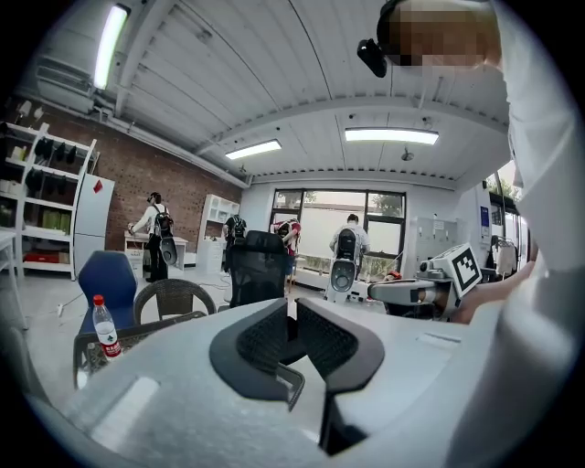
measured distance the surface at [391, 240] to the surface at [284, 129] - 3.18 m
nearer of the surface at [284, 129] and the surface at [391, 240] - The surface at [284, 129]
range to the surface at [324, 136] - 2.05 m
